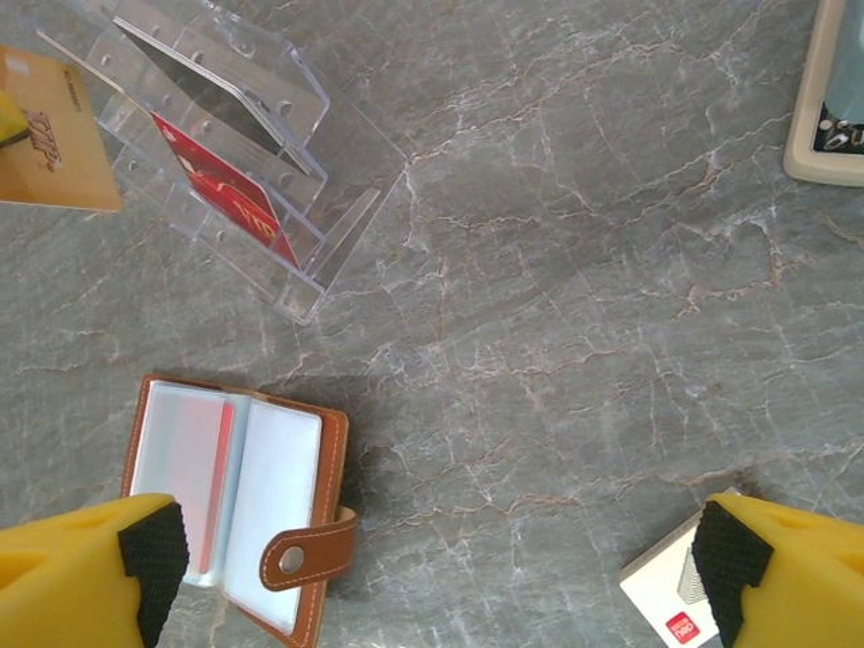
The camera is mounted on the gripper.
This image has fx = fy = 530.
[request] To slide the red card near [230, 189] away from the centre of the photo, which side of it should you push on, left or right?
A) right
B) left
[reply] A
[request] Viewed from the camera, which direction does the red card near [230, 189] move if it trades places with the tan credit card near [58, 168]: left or right?
A) left
B) right
[reply] A
[request] Should a person facing the camera turn right to look at the tan credit card near [58, 168]?
A) yes
B) no
[reply] A
